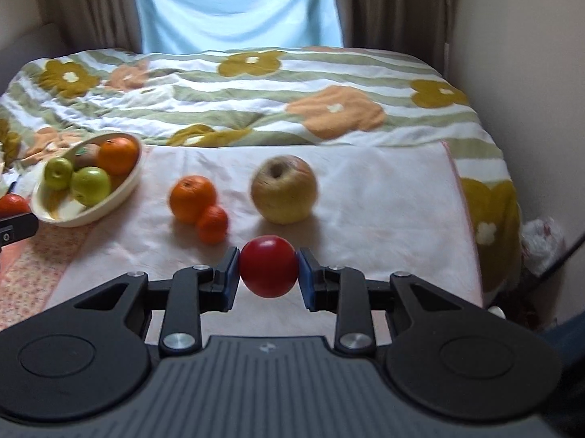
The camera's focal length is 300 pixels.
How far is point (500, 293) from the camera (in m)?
0.543
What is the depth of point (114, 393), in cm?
3.8
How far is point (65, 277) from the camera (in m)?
0.291
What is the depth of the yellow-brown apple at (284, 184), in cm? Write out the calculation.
Physical size: about 7.1 cm
Endpoints: (284, 155), (284, 224)
Size in the image = 224 - 155 = 69 px
Distance = focal length * physical size / size in the image = 300 * 7.1 / 69 = 30.9 cm
